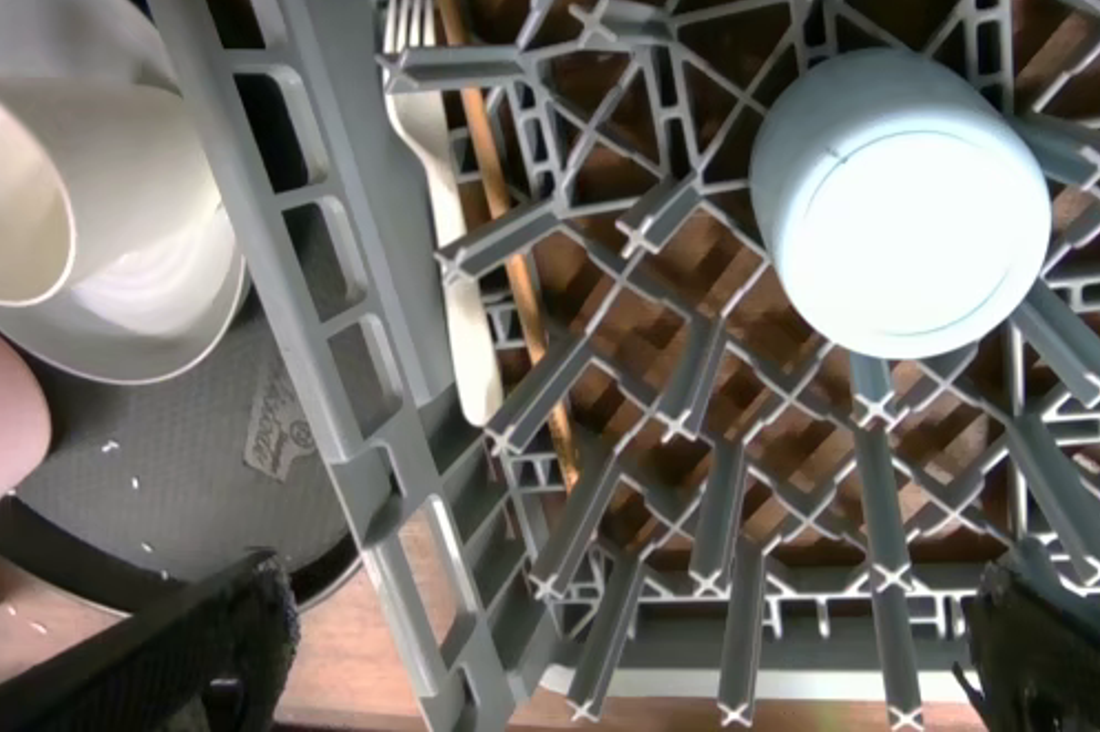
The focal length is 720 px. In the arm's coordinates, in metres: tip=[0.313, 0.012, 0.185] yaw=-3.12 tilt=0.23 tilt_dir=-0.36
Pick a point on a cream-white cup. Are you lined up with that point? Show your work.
Cream-white cup: pixel (74, 149)
Where the gripper would land: (740, 256)
Offset right in the picture ≈ -0.209 m
Offset up in the picture ≈ 0.043 m
Picture right, in the arm's axes = (cos(yaw), sin(yaw)) = (cos(-3.12), sin(-3.12)) = (-1.000, -0.022)
Picture up, in the arm's axes = (-sin(yaw), cos(yaw)) = (0.022, -1.000)
Move = offset right · picture right + offset up · picture up = -0.209 · (-1.000, -0.022) + 0.043 · (0.022, -1.000) = (0.210, -0.038) m
New position = tip + move = (0.313, 0.012) + (0.210, -0.038) = (0.523, -0.026) m
Distance to move = √(0.210² + (-0.038)²) = 0.213 m
Lined up (within 0.02 m)? 0.213 ≥ 0.02, so no
